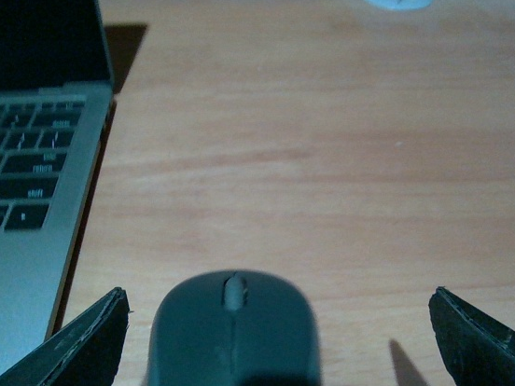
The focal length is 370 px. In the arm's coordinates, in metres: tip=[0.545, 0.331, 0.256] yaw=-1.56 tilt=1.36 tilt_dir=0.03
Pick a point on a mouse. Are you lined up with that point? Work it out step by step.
Mouse: pixel (234, 356)
Going straight down, the gripper lands at: (275, 335)
Gap right in the picture ≈ -0.012 m
Gap up in the picture ≈ -0.007 m
Picture right, in the arm's axes = (cos(yaw), sin(yaw)) = (cos(-1.56), sin(-1.56)) = (0.011, -1.000)
Picture up, in the arm's axes = (-sin(yaw), cos(yaw)) = (1.000, 0.011)
Move = gap right × picture right + gap up × picture up = -0.012 × (0.011, -1.000) + (-0.007) × (1.000, 0.011) = (-0.007, 0.012) m
Goal = tip + move = (0.545, 0.331) + (-0.007, 0.012) = (0.538, 0.343) m
Length of the move = √((-0.007)² + 0.012²) = 0.014 m
Lined up (within 0.02 m)? 0.014 < 0.02, so yes
